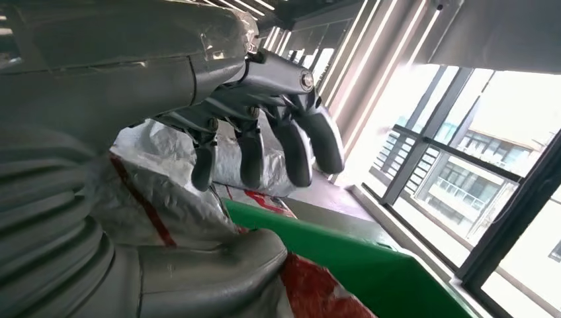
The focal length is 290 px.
Give the depth of pixel [428, 42] relative to the camera.
(A) 4.76m
(B) 3.33m
Answer: B
Say whether pixel [465, 83] is located less than 2m from the camera that shot this.
(A) No
(B) Yes
Answer: A
What depth does the camera see pixel [548, 162] at?
(A) 9.44m
(B) 2.19m
(C) 4.55m
Answer: B
